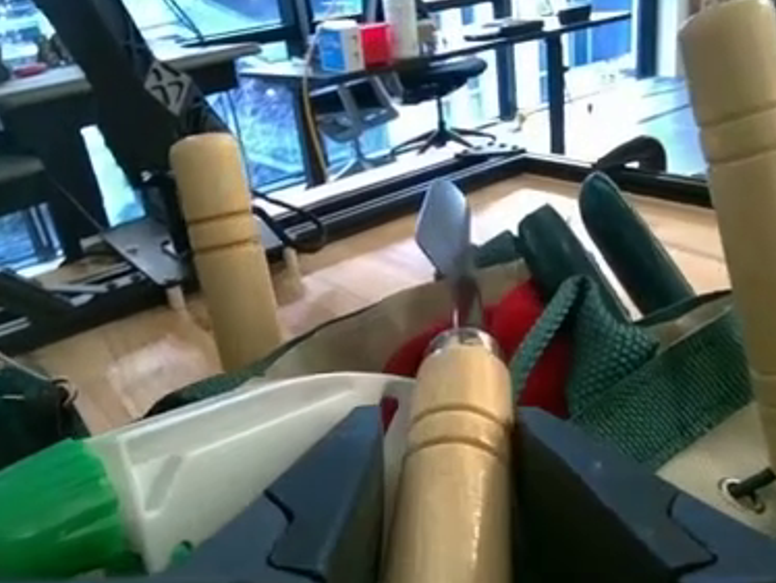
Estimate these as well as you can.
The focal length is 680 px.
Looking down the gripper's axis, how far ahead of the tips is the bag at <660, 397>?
1.4 in
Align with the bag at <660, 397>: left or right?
right
